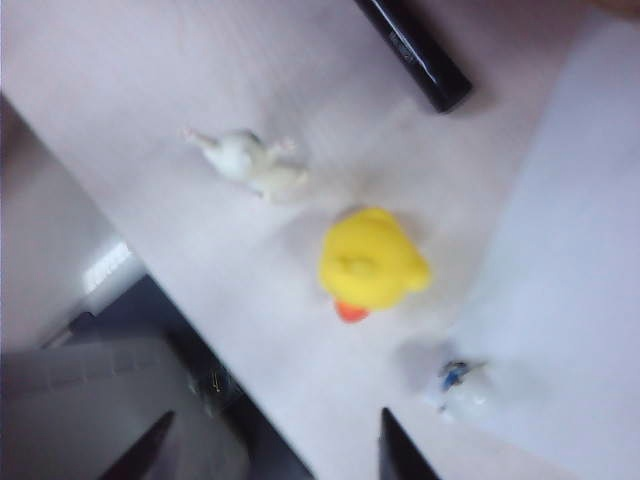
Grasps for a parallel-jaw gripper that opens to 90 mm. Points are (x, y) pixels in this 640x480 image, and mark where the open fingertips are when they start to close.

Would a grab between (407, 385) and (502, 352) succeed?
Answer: Yes

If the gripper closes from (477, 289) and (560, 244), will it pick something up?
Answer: No

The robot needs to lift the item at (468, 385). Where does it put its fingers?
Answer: [[421, 405], [499, 357]]

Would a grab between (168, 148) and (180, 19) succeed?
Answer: No

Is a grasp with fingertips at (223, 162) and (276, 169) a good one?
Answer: No

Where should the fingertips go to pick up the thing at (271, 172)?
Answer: [[249, 211], [253, 124]]

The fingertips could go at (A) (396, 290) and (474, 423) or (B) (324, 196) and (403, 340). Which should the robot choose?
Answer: B

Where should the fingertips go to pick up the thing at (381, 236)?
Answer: [[329, 342], [399, 198]]

